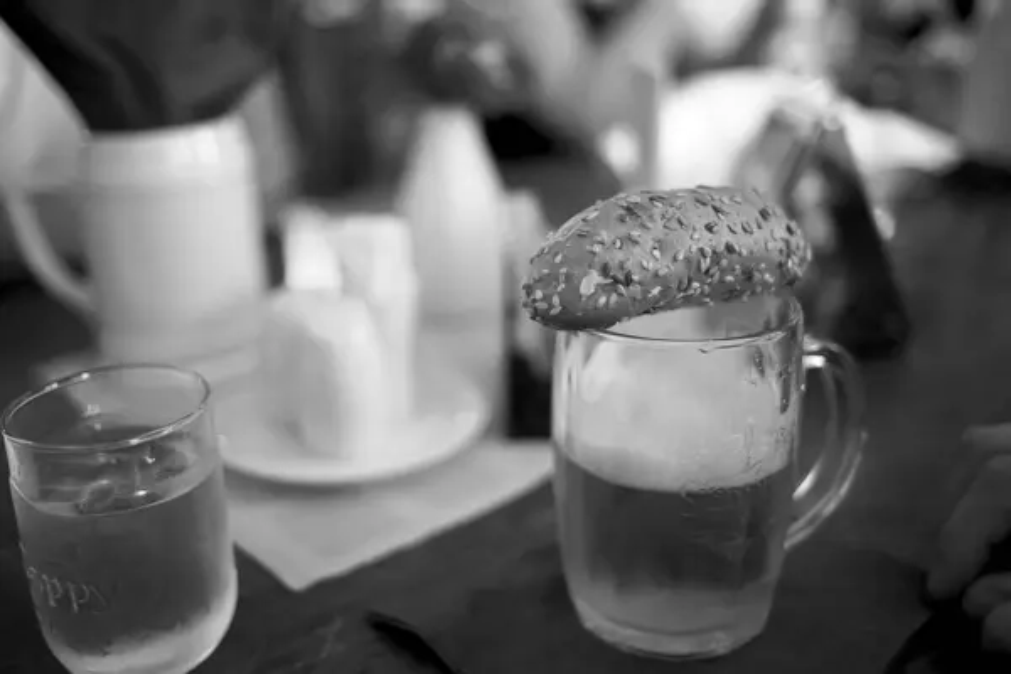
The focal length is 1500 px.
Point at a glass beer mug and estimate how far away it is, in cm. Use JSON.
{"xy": [691, 469], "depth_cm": 55.3}
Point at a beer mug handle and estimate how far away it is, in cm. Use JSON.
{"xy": [836, 438], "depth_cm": 61.8}
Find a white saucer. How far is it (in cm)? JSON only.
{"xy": [413, 442], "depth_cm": 71.1}
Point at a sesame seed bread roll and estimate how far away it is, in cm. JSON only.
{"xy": [661, 256], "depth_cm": 53.0}
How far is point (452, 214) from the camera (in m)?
0.875
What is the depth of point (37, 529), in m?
0.542
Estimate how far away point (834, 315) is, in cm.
80.6
